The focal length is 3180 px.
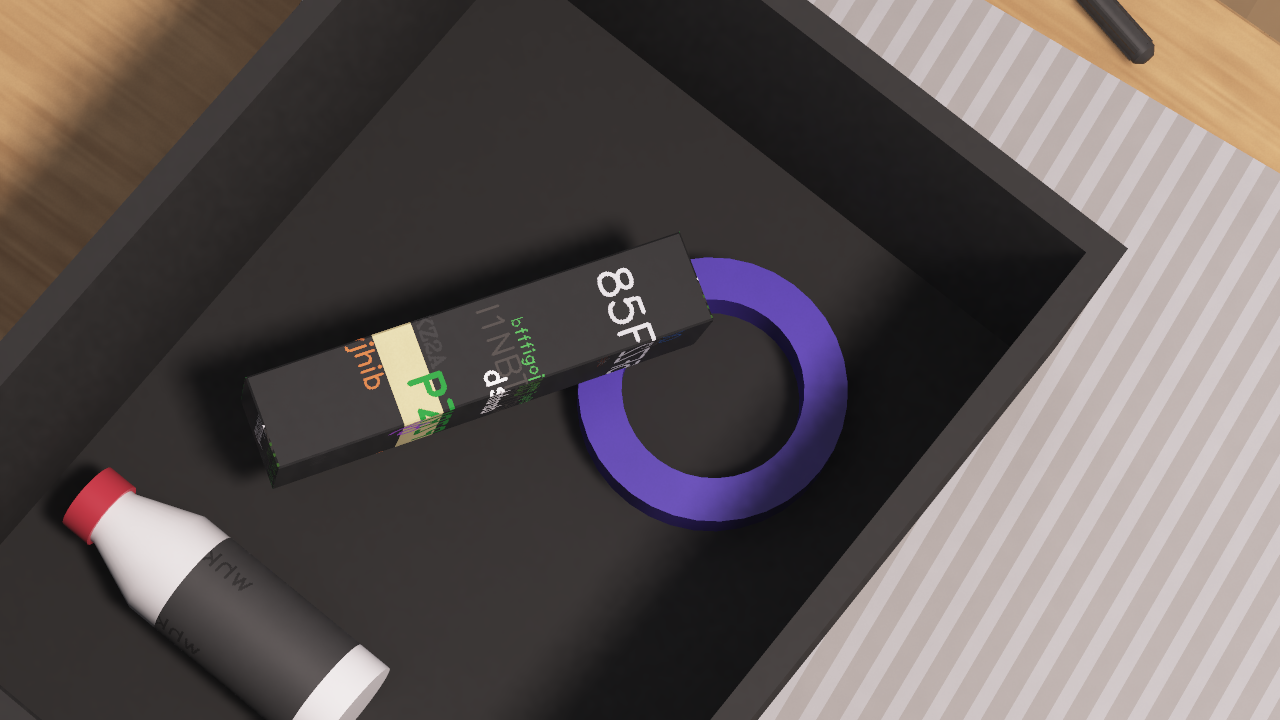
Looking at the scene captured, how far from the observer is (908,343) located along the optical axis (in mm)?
1349

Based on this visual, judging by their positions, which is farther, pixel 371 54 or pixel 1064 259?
pixel 371 54

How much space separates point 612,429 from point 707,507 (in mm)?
51

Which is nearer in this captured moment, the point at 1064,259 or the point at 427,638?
the point at 1064,259

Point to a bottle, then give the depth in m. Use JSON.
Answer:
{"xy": [225, 606], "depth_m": 1.265}

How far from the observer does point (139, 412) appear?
133.0 cm

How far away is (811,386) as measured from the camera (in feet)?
4.325

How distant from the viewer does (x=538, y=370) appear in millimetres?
1260

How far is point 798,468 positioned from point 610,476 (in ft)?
0.255

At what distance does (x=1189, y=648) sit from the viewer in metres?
1.327

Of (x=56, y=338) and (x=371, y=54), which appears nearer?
(x=56, y=338)

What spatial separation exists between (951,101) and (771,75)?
0.135m

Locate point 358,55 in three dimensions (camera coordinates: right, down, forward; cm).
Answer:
(-11.3, -12.2, 127.2)

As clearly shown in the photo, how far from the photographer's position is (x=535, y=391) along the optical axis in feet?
4.220

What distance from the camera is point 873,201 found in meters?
1.314

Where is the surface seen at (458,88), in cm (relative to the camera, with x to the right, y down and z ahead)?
(-7.8, -11.7, 136.6)

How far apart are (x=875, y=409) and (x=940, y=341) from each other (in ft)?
0.135

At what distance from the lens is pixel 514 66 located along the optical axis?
1370mm
